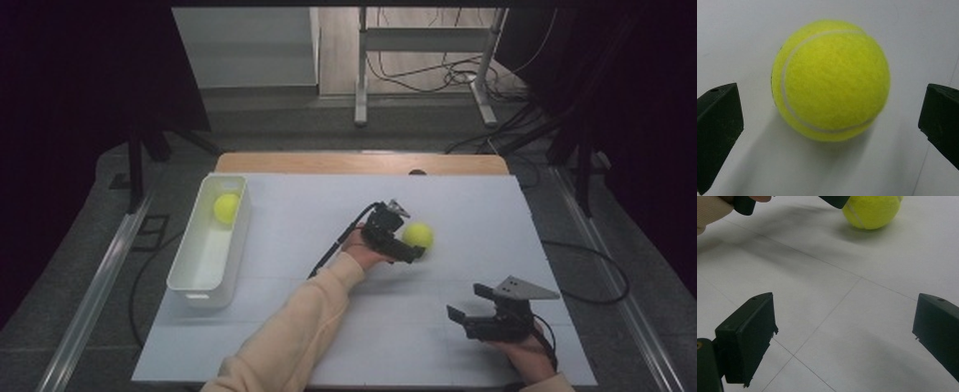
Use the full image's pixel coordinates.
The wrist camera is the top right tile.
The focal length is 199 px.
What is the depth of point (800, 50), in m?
0.087
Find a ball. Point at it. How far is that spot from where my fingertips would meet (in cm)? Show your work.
Where the fingertips would meet: pixel (826, 100), depth ≈ 10.8 cm
Ball: pixel (831, 80), depth ≈ 8.3 cm
Forward = object depth - fingertip depth = 8.3 - 10.8 = -2.5 cm
Right of the fingertips ≈ 0.1 cm
Down from the fingertips ≈ -0.7 cm
Distance = √(forward² + right² + down²) = √((-2.5)² + 0.1² + (-0.7)²) = 2.6 cm
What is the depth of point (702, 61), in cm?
14.7
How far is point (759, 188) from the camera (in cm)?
11.5
